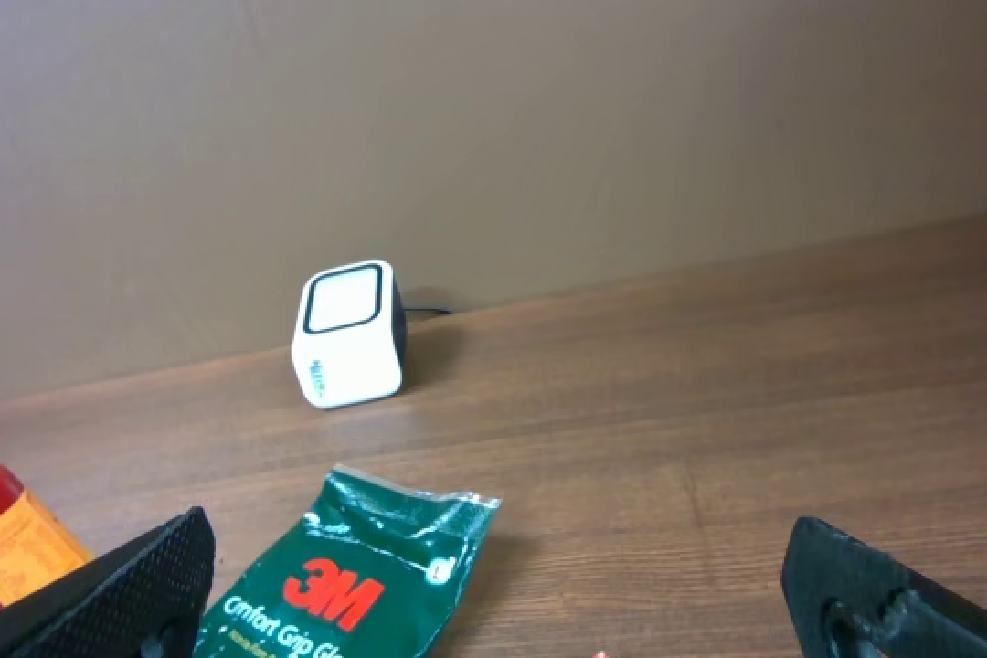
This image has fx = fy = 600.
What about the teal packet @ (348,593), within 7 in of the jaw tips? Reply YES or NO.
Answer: NO.
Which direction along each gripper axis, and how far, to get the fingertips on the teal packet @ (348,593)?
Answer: 3.2 in to the left, then 7.4 in down, then 6.1 in forward.
